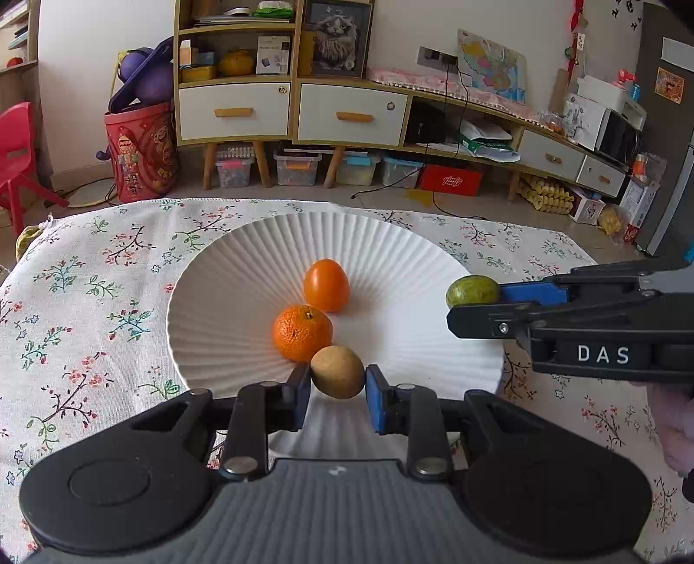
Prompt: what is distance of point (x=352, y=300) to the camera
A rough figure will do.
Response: 246mm.

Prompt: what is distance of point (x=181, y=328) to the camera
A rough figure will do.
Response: 166mm.

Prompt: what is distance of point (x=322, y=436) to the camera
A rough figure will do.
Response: 140mm.

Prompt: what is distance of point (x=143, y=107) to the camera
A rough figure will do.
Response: 781mm.

